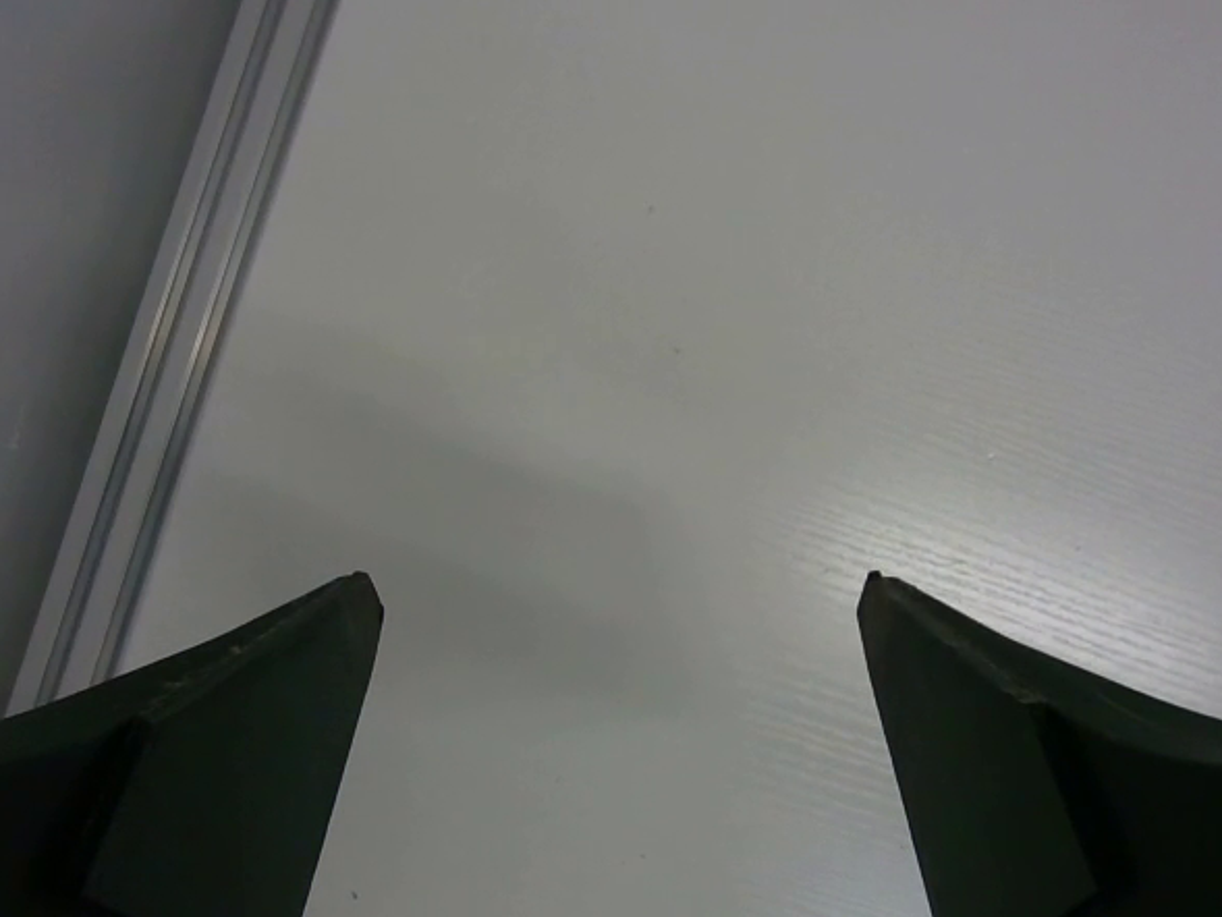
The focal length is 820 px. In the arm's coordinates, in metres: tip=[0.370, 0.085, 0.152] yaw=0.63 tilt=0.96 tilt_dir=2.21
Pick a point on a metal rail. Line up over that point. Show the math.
Metal rail: pixel (177, 347)
Where the gripper would land: (640, 580)
Offset right in the image ≈ -0.178 m
Offset up in the image ≈ 0.090 m
Image right, in the arm's axes = (cos(yaw), sin(yaw)) = (cos(0.63), sin(0.63)) = (0.808, 0.589)
Image up, in the arm's axes = (-sin(yaw), cos(yaw)) = (-0.589, 0.808)
Move = offset right * image right + offset up * image up = -0.178 * (0.808, 0.589) + 0.090 * (-0.589, 0.808) = (-0.197, -0.032) m
Goal = tip + move = (0.370, 0.085) + (-0.197, -0.032) = (0.173, 0.053) m
Length of the move = sqrt((-0.197)^2 + (-0.032)^2) = 0.200 m
Already lined up (within 0.02 m)? 0.200 >= 0.02, so no
